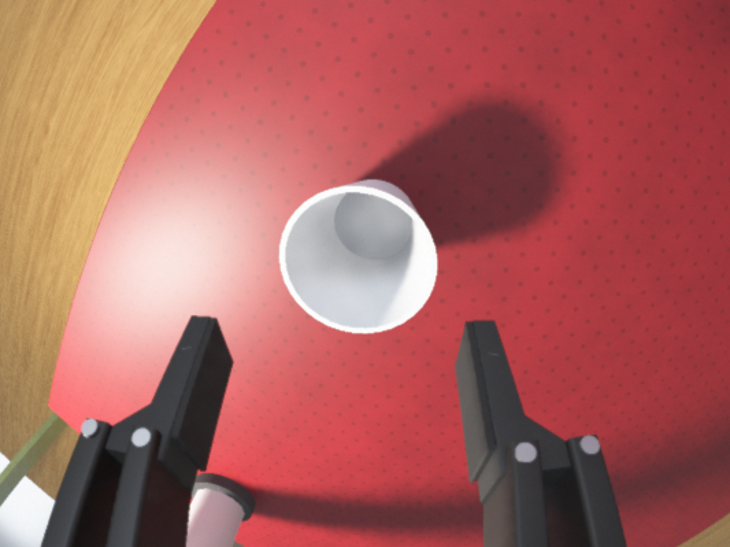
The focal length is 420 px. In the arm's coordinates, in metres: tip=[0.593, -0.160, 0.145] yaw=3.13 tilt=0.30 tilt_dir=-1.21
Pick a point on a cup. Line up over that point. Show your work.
Cup: pixel (359, 257)
Spot straight below the gripper: (391, 192)
Offset right in the image ≈ -0.024 m
Offset up in the image ≈ -0.055 m
Image right, in the arm's axes = (cos(yaw), sin(yaw)) = (cos(3.13), sin(3.13)) = (-1.000, 0.012)
Image up, in the arm's axes = (-sin(yaw), cos(yaw)) = (-0.012, -1.000)
Move = offset right * image right + offset up * image up = -0.024 * (-1.000, 0.012) + (-0.055) * (-0.012, -1.000) = (0.025, 0.055) m
Target = tip + move = (0.593, -0.160) + (0.025, 0.055) = (0.618, -0.105) m
Length of the move = sqrt(0.025^2 + 0.055^2) = 0.060 m
Lined up already (within 0.02 m)? 0.060 >= 0.02, so no
